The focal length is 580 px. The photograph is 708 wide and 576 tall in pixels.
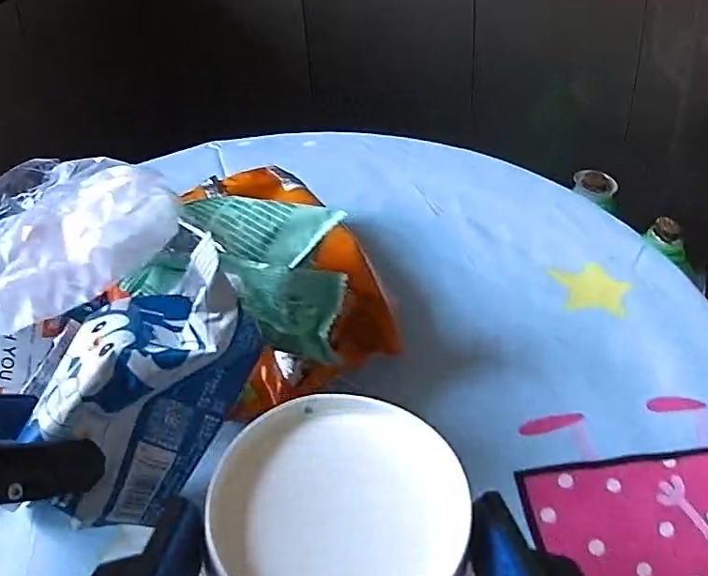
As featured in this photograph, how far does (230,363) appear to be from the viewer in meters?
0.179

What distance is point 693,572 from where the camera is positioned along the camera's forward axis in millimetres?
179

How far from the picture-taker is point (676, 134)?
0.977 metres

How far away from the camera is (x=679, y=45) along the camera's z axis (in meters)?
0.867

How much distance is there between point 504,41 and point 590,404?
2.850ft

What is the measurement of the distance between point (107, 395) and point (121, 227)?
0.245 feet

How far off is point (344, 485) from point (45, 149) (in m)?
0.876

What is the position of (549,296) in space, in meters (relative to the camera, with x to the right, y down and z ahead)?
(0.110, 0.003, 0.310)

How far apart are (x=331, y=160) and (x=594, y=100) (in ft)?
2.488

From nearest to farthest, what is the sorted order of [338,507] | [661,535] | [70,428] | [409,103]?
[338,507] < [70,428] < [661,535] < [409,103]

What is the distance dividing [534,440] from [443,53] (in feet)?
2.946

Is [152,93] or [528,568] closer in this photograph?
[528,568]

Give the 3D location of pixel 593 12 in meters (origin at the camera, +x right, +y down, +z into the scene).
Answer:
(0.419, -0.497, 0.874)

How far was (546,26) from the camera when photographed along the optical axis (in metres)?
0.912

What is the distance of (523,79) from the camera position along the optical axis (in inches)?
38.64

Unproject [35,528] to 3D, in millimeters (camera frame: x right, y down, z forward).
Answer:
(-143, 104, 212)

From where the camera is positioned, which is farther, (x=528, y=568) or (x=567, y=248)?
(x=567, y=248)

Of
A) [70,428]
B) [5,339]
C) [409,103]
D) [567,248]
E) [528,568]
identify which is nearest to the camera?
[528,568]

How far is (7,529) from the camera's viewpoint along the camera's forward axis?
21.0 centimetres

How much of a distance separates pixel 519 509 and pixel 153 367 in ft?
0.497

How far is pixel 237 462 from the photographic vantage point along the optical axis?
0.356 feet

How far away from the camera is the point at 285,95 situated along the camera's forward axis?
1.080 meters

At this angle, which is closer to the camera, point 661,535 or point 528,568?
point 528,568
